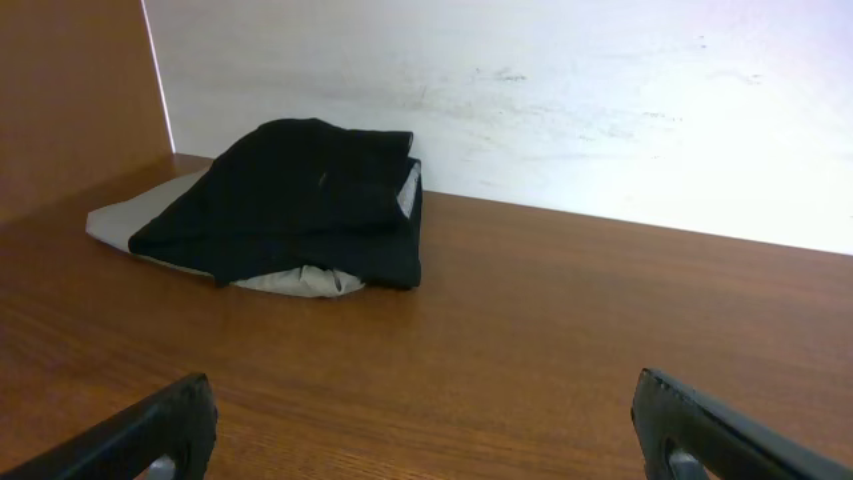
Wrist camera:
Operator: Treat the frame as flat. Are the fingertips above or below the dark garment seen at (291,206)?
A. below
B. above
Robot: A
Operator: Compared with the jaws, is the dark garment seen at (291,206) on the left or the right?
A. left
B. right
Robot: A
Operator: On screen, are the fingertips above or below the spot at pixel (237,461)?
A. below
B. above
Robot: B
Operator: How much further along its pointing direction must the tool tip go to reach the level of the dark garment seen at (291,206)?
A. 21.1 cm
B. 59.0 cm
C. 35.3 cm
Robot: C
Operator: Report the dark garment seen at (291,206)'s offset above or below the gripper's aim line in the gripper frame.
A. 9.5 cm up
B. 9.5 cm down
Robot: B
